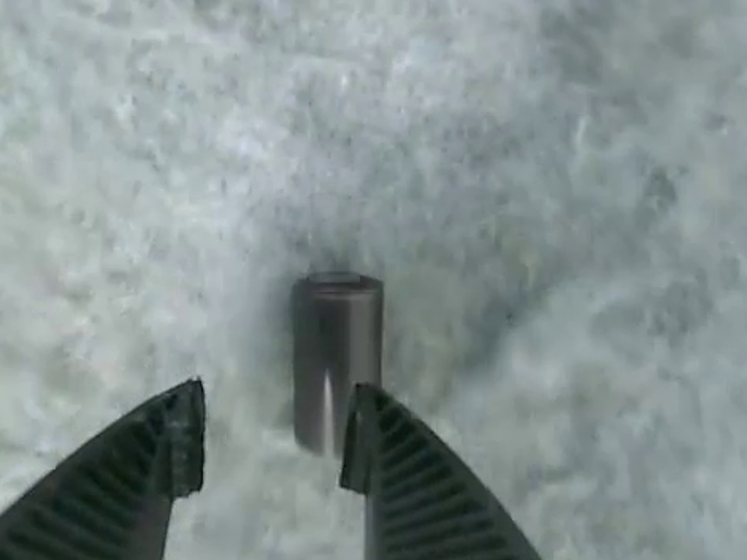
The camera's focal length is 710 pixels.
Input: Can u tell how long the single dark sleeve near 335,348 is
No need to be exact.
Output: about 0.04 metres
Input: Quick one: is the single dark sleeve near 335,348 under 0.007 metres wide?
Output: no
